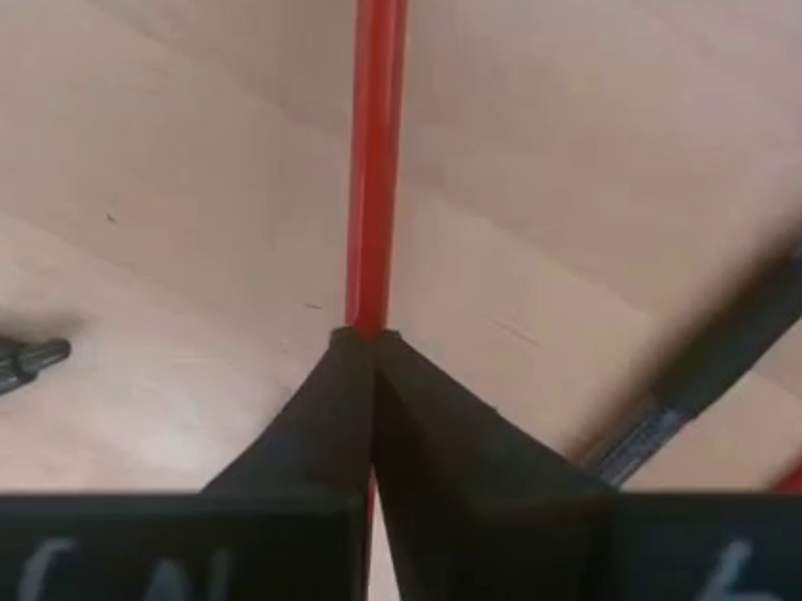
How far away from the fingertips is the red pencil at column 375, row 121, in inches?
1.7 in
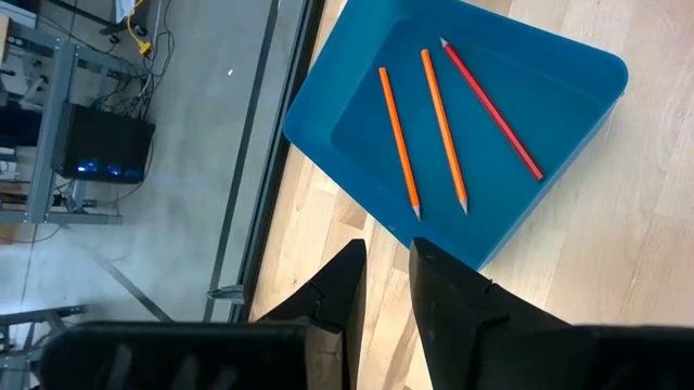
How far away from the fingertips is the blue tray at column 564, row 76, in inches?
10.4 in
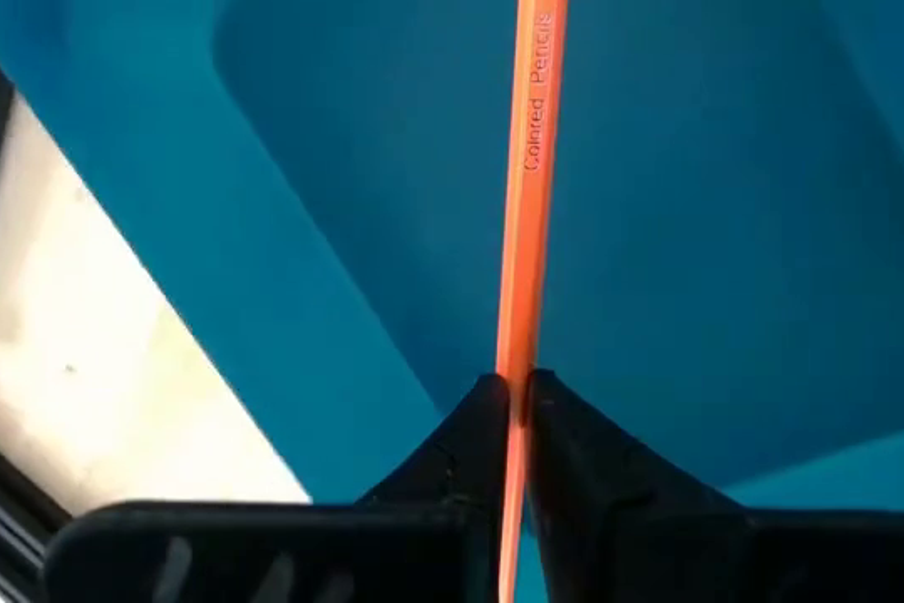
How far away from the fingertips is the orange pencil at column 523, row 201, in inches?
1.6 in
